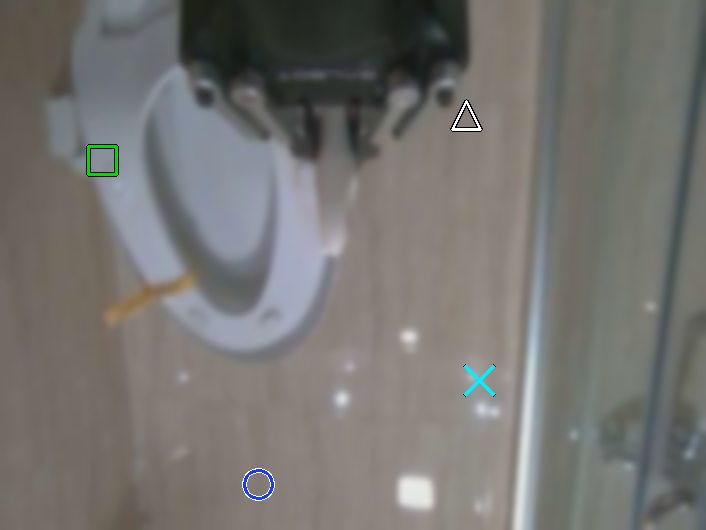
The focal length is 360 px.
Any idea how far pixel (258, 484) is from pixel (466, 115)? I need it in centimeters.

93.4 centimetres

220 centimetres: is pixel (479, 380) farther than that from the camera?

No

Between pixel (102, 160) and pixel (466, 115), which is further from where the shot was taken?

Pixel (466, 115)

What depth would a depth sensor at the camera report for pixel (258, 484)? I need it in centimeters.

104.3 centimetres

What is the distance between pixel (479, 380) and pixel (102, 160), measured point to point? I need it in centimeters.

86.0 centimetres

